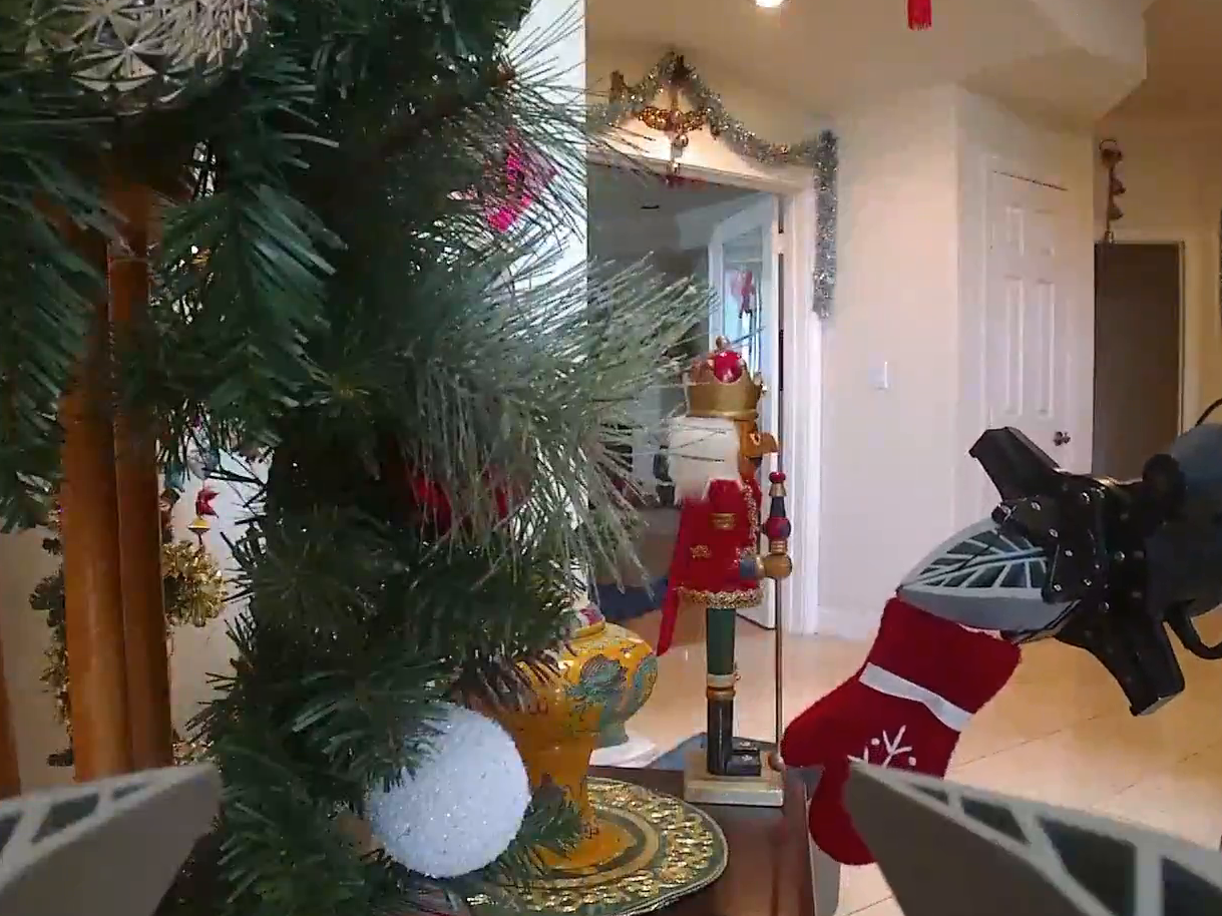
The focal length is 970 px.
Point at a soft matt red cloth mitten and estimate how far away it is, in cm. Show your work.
Position in the image: (892, 719)
Opposite edges: (809, 821), (965, 627)
Apparent span = sqrt((965 - 809)^2 + (821 - 627)^2) = 249 px
Physical span ≈ 11.0 cm
Distance = focal length * physical span / apparent span = 970 * 11.0 / 249 = 42.9 cm
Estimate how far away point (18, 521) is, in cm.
25.7
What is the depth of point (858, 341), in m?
3.987
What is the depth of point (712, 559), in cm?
77.9
